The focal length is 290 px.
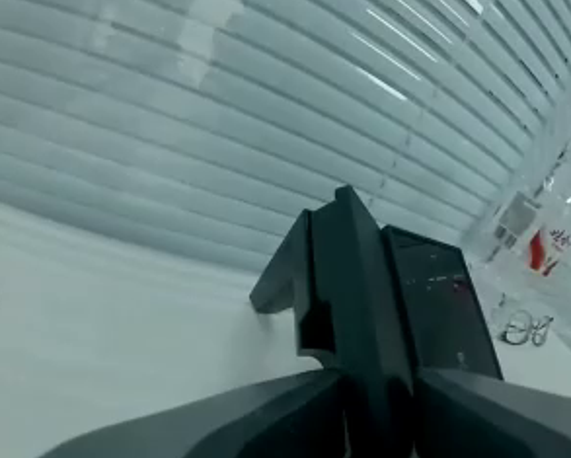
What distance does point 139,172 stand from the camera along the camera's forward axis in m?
0.224

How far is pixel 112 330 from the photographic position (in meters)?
0.191

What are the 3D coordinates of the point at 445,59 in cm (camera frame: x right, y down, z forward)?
(12.5, -14.4, 19.9)

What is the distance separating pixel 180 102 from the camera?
7.89 inches

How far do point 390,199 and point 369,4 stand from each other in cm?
17.0

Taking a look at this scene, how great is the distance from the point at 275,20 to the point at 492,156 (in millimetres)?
248

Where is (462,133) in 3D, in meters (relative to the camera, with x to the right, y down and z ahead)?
(0.165, -0.094, 0.238)

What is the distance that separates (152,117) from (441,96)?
0.229 metres

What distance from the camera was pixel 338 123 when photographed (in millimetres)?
222

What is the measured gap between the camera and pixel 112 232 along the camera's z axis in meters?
0.247

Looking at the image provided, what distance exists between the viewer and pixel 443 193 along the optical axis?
27.2 cm

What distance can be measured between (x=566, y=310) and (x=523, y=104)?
551mm

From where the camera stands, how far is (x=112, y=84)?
0.186 meters

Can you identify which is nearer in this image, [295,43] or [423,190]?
[295,43]

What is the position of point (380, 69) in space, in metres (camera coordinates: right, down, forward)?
(0.068, -0.125, 0.202)

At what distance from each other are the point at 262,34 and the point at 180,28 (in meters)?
0.054

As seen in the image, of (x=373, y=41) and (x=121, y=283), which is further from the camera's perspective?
(x=121, y=283)

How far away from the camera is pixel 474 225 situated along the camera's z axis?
11.95 inches

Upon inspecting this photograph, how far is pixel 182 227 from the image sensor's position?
253mm

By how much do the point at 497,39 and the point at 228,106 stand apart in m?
0.238
